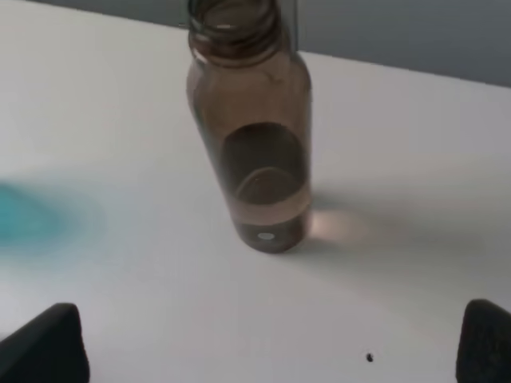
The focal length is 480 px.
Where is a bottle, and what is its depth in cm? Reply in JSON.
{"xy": [251, 99], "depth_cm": 24.8}
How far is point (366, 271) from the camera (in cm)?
38.1
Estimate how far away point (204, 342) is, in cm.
36.2
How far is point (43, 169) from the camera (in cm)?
45.8
